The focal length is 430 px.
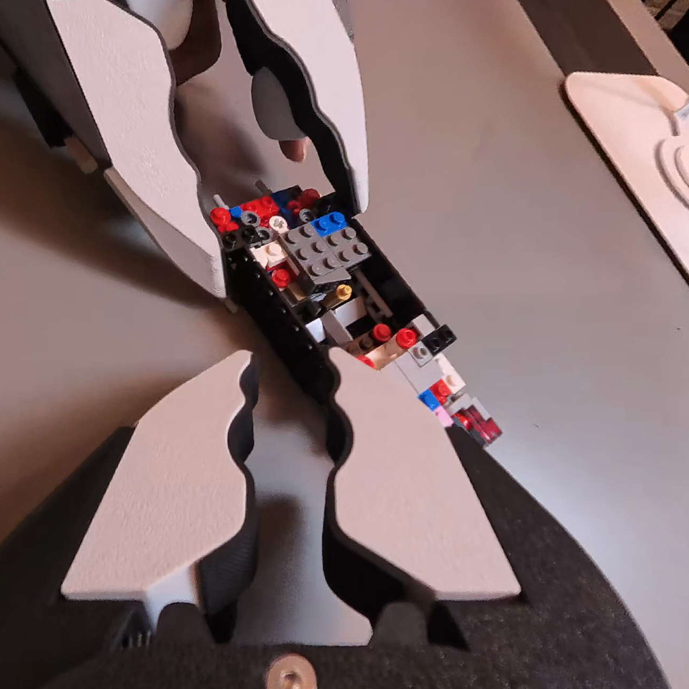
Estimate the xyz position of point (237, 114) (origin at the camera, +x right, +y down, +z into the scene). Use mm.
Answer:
(-56, -114, 221)

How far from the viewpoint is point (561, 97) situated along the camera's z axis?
0.363 m

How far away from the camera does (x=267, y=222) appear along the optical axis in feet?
0.595

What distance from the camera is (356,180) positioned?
0.566 ft

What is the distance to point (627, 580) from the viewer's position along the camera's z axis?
193 mm

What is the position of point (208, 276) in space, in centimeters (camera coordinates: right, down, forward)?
(-5.0, -2.4, 15.2)

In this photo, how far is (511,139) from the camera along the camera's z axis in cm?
31.0

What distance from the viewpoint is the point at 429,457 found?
8.8cm

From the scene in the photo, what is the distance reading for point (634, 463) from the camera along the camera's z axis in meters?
0.226

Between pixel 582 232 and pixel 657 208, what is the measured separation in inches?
3.20

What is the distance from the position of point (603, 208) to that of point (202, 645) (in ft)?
1.140

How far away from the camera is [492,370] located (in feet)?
0.706

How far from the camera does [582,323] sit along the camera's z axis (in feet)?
0.841

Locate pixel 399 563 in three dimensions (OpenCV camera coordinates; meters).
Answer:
(0.008, 0.034, 0.065)
